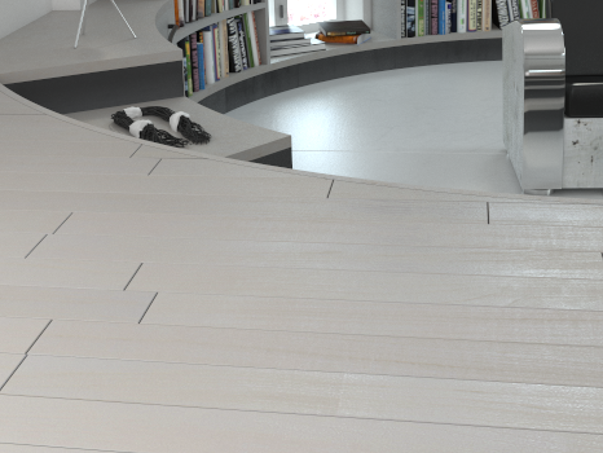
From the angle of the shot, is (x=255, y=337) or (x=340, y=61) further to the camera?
(x=340, y=61)

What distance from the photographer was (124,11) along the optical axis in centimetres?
482

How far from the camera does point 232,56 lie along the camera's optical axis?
231 inches

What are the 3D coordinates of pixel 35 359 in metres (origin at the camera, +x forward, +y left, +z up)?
(1.86, 0.43, -0.22)

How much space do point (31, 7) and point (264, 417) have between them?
3.37 meters

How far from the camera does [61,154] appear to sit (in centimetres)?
290

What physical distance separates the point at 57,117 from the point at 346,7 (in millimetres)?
3914

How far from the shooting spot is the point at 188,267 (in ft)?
7.23

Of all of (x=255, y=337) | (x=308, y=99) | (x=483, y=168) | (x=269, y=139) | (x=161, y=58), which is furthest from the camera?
(x=308, y=99)

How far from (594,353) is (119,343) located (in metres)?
0.76

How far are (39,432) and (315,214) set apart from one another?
0.96m

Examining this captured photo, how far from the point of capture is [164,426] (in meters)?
1.67

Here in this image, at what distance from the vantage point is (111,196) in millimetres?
2596

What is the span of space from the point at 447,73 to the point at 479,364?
4.81 metres

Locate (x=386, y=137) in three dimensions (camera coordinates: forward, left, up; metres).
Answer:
(5.34, -0.39, 0.41)

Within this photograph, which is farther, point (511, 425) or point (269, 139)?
point (269, 139)

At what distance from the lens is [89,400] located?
1.74 m

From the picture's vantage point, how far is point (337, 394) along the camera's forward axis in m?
1.75

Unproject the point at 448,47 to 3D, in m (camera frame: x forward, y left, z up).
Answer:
(6.66, -0.85, 1.04)

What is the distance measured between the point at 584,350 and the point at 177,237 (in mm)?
861

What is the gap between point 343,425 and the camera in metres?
1.67

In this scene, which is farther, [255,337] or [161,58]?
[161,58]

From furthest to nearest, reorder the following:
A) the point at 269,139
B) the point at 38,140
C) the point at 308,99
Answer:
1. the point at 308,99
2. the point at 269,139
3. the point at 38,140
